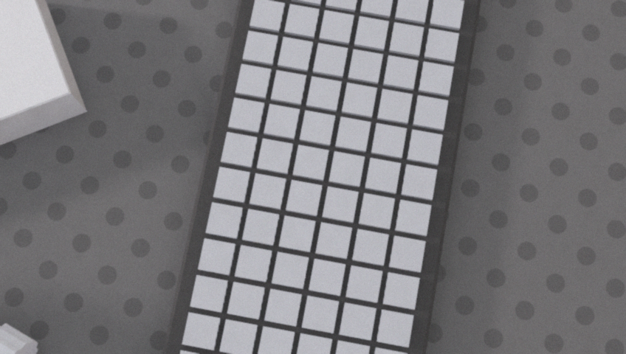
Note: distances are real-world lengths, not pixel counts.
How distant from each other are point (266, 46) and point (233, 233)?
0.335 ft

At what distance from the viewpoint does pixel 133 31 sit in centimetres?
50.3

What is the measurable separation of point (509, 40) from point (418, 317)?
16.4 cm

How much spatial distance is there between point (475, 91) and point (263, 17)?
0.12 meters

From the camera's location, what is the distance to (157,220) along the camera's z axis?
1.577 feet

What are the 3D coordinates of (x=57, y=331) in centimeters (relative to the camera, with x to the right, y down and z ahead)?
(-13.2, 8.0, 46.9)

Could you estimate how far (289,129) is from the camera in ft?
1.55

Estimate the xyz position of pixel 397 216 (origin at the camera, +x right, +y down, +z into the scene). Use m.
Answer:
(0.044, 0.020, 0.467)

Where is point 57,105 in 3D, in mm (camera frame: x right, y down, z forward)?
(-132, -37, 468)

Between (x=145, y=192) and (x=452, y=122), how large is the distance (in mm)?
167

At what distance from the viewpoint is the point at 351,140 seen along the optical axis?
1.551 ft

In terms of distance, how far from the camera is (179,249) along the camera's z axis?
1.567 ft

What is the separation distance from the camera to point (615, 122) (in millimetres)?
493

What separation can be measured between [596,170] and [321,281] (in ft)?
0.53

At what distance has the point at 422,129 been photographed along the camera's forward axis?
47.7 centimetres

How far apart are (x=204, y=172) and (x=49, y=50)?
0.10 meters

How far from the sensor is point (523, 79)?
1.633 feet

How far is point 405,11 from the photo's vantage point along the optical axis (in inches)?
19.20

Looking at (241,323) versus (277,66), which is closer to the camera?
(241,323)
